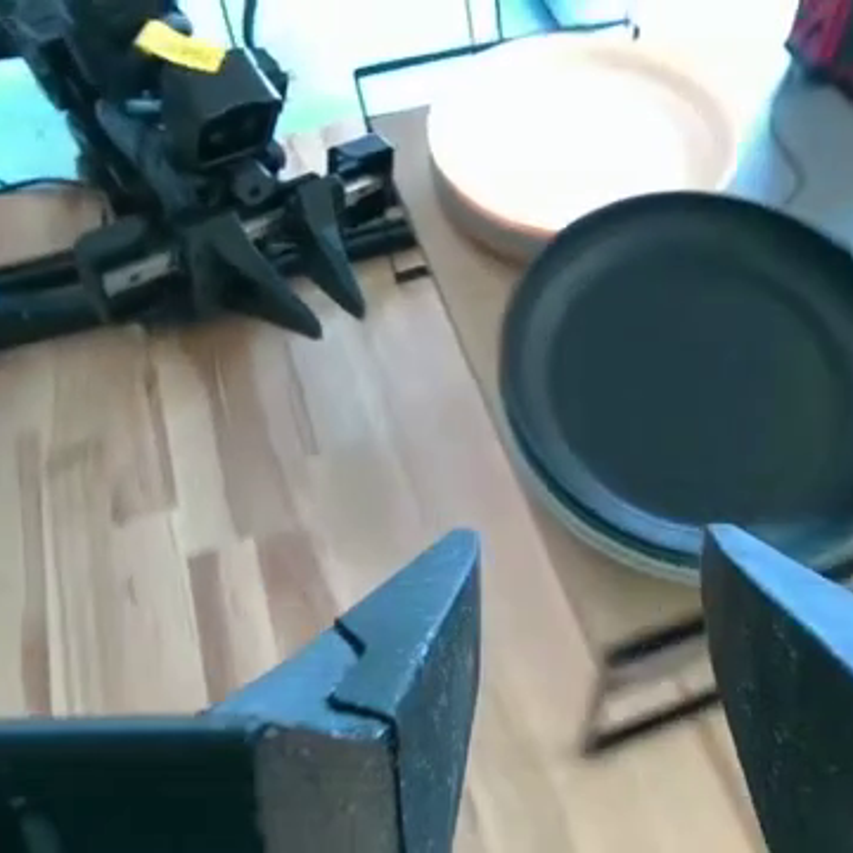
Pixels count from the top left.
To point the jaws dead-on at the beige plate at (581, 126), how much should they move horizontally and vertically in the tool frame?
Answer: Move the gripper 2.5 cm to the right and 6.4 cm up.
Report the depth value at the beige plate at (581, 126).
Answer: 48.2 cm or so.
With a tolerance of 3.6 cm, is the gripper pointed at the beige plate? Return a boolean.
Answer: False
